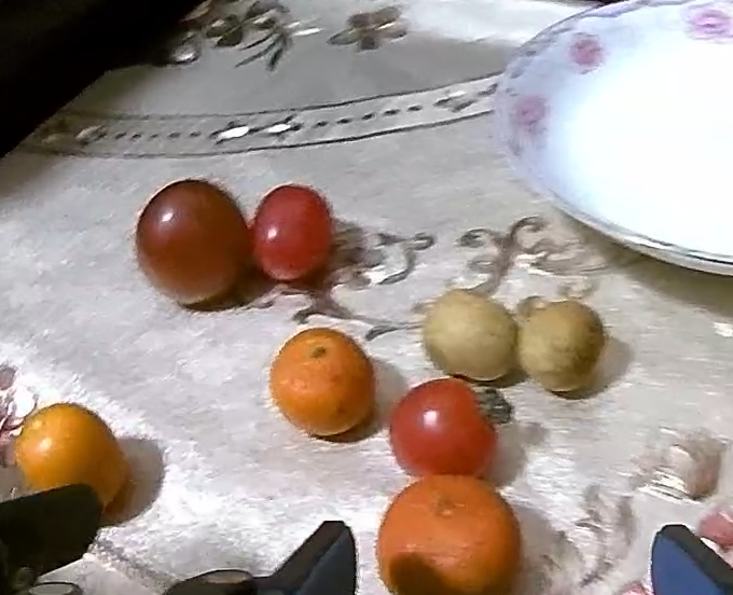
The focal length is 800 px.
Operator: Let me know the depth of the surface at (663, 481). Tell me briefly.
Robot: Depth: 0.199 meters.
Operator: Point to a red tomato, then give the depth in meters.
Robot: (443, 426), 0.201 meters
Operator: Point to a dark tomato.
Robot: (193, 240)
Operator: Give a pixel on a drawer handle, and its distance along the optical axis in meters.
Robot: I can't answer that: there isn't a drawer handle in the photo.
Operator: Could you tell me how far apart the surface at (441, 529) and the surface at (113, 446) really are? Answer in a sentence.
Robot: I'd say 0.102 meters.
